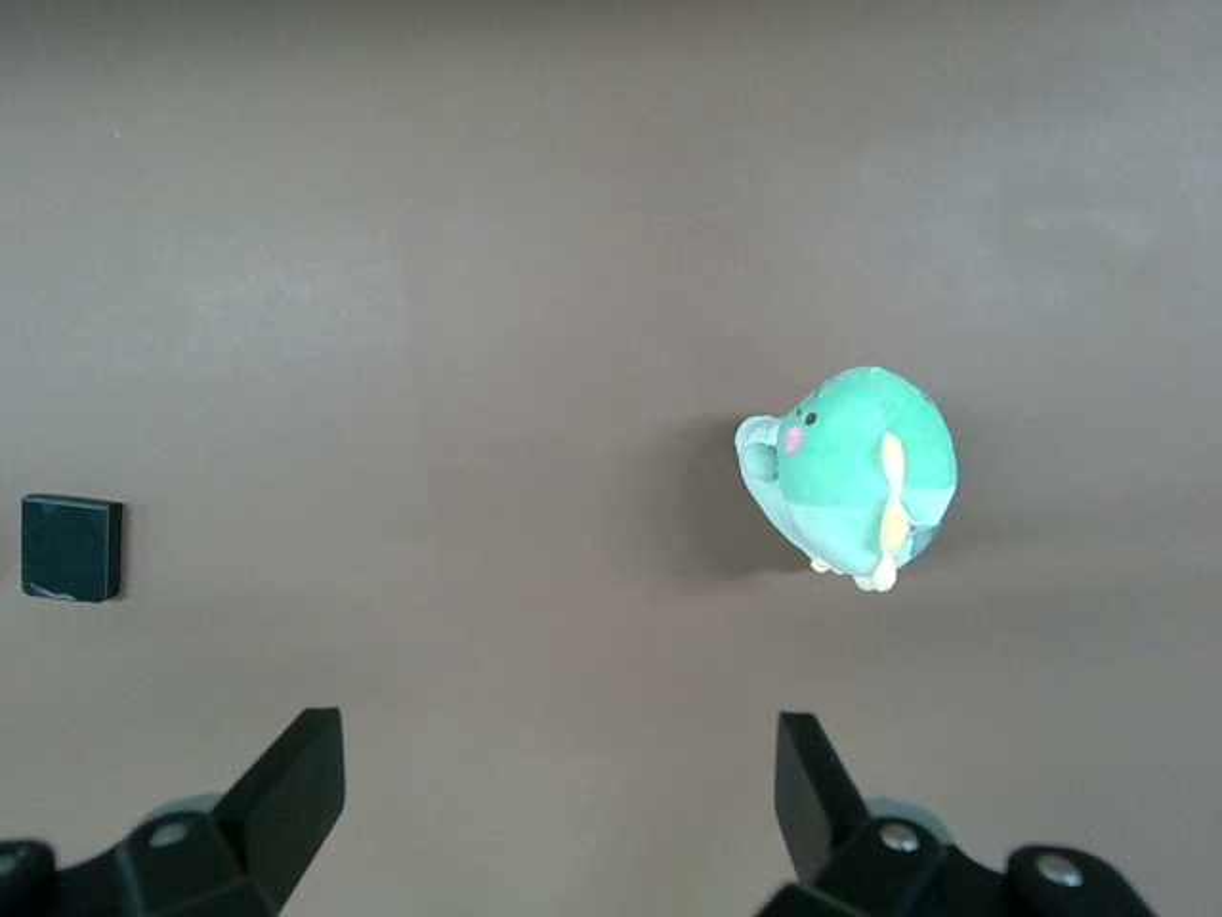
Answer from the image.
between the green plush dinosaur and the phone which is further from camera the phone
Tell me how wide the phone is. 8 cm
